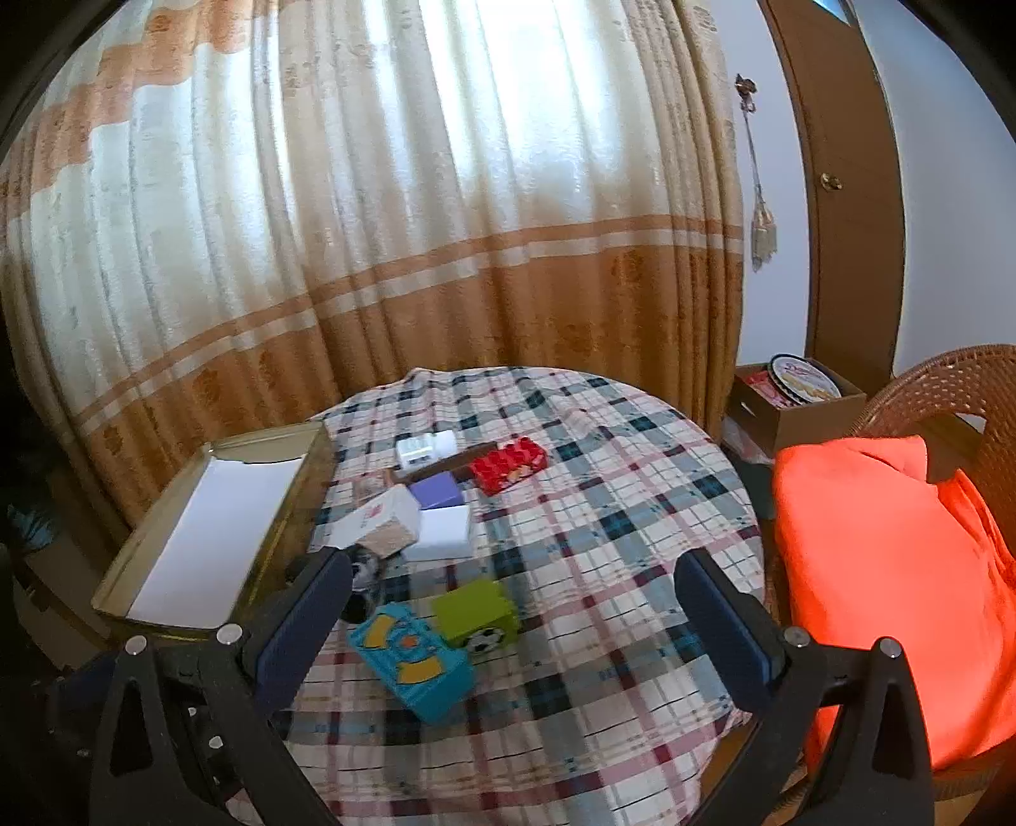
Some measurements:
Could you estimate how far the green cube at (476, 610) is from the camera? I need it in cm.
About 19.8 cm from the camera.

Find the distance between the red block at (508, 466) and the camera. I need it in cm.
About 33.1 cm.

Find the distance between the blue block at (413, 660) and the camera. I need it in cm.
Depth: 17.3 cm.

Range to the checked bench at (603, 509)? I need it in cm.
Somewhere near 28.4 cm.

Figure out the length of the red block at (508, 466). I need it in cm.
Best guess, 6.6 cm.

